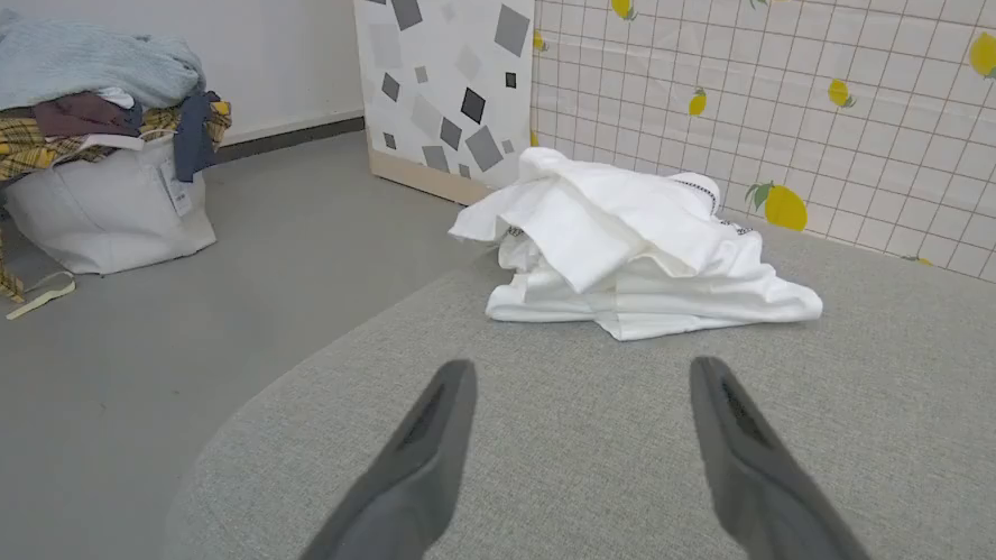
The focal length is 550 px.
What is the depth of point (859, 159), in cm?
90.9
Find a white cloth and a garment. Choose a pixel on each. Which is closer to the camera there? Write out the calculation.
White cloth: pixel (623, 254), depth ~ 32.1 cm
Garment: pixel (39, 61), depth ~ 87.5 cm
Compare the depths: 32.1 < 87.5
Closer: white cloth
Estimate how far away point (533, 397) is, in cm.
30.7
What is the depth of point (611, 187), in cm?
33.7
